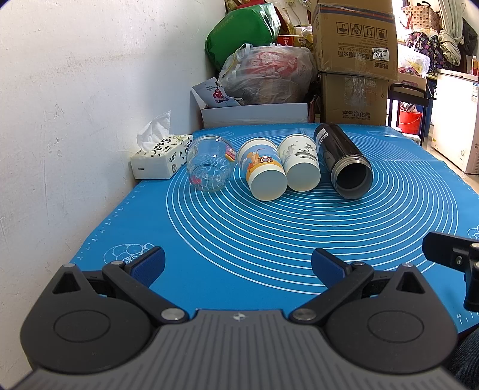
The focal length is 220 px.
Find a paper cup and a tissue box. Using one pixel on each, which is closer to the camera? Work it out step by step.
Paper cup: pixel (258, 157), depth ≈ 30.4 cm
Tissue box: pixel (160, 163), depth ≈ 39.0 cm
Comparison: 30.4 < 39.0
Closer: paper cup
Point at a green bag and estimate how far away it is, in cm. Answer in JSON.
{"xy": [255, 25], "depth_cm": 65.4}
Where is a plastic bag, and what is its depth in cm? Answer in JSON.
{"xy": [263, 75], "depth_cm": 68.0}
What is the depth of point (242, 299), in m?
0.180
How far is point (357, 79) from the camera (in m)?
0.598
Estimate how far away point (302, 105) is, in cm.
64.5
